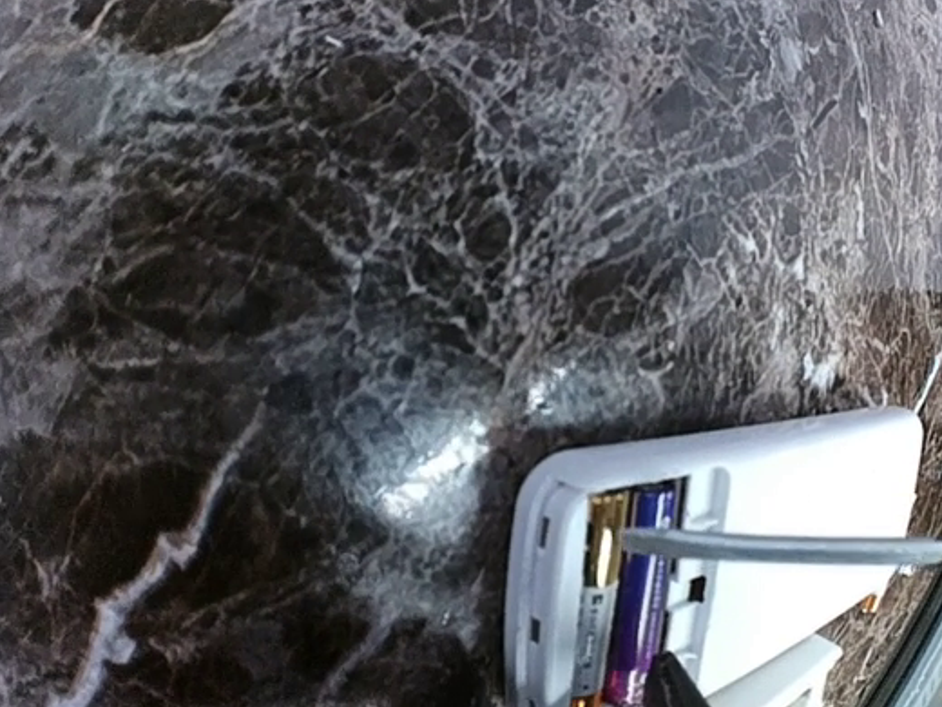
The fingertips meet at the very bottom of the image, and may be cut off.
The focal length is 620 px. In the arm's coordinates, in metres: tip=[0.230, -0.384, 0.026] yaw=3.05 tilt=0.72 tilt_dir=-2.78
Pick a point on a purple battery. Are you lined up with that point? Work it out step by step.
Purple battery: pixel (642, 591)
Going straight down, the gripper lands at: (572, 683)
Gap right in the picture: about 0.012 m
Gap up in the picture: about 0.015 m
Picture right, in the arm's axes = (cos(yaw), sin(yaw)) = (cos(3.05), sin(3.05)) = (-0.996, 0.091)
Picture up, in the arm's axes = (-sin(yaw), cos(yaw)) = (-0.091, -0.996)
Move = gap right * picture right + gap up * picture up = 0.012 * (-0.996, 0.091) + 0.015 * (-0.091, -0.996) = (-0.013, -0.014) m
Goal = tip + move = (0.230, -0.384) + (-0.013, -0.014) = (0.217, -0.398) m
Length of the move = sqrt((-0.013)^2 + (-0.014)^2) = 0.019 m
Lined up (within 0.02 m)? 0.019 < 0.02, so yes
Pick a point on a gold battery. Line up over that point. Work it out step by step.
Gold battery: pixel (605, 506)
Going straight down, the gripper lands at: (572, 683)
Gap right in the picture: about 0.006 m
Gap up in the picture: about 0.032 m
Picture right, in the arm's axes = (cos(yaw), sin(yaw)) = (cos(3.05), sin(3.05)) = (-0.996, 0.091)
Picture up, in the arm's axes = (-sin(yaw), cos(yaw)) = (-0.091, -0.996)
Move = gap right * picture right + gap up * picture up = 0.006 * (-0.996, 0.091) + 0.032 * (-0.091, -0.996) = (-0.009, -0.031) m
Goal = tip + move = (0.230, -0.384) + (-0.009, -0.031) = (0.221, -0.415) m
Length of the move = sqrt((-0.009)^2 + (-0.031)^2) = 0.032 m
Lined up before the move (within 0.02 m)? 0.032 >= 0.02, so no
